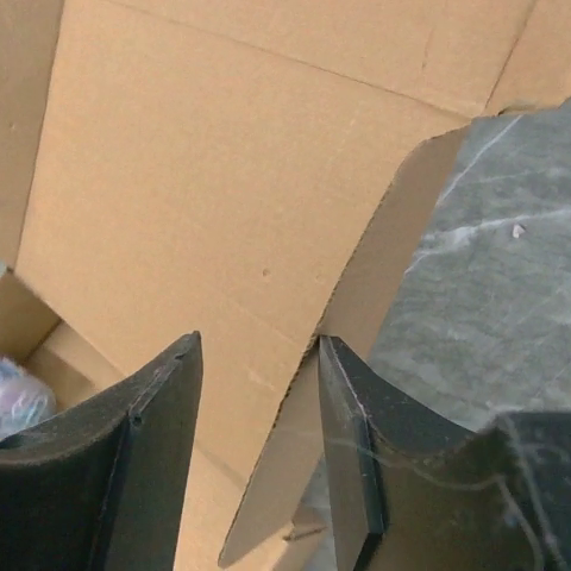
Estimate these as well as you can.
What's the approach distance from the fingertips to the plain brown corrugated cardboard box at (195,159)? around 0.110 m
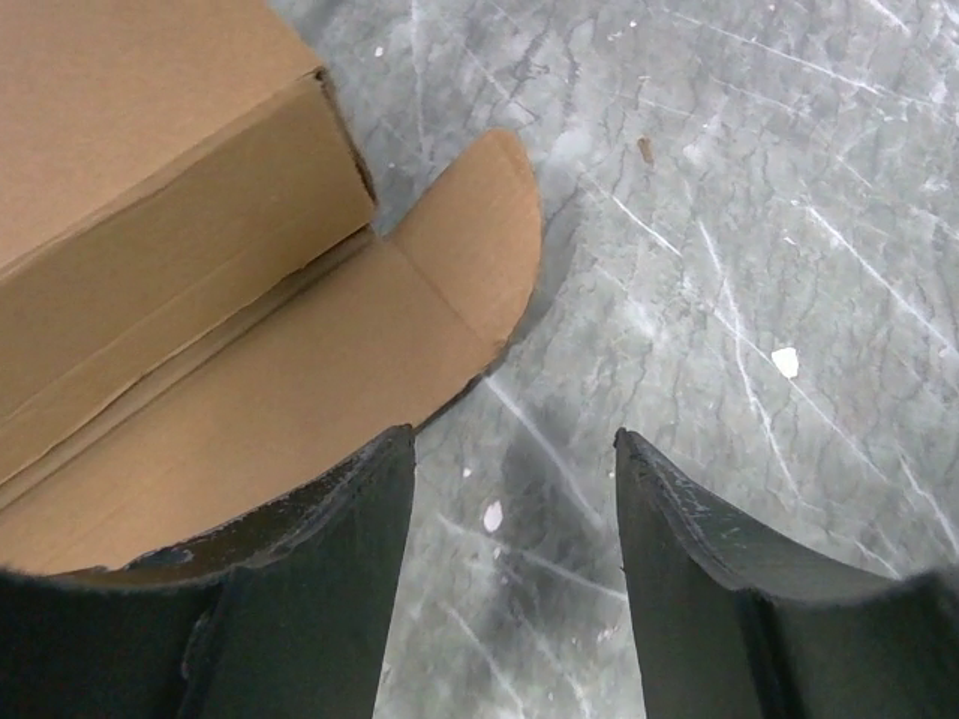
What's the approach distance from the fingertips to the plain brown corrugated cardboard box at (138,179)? around 0.039 m
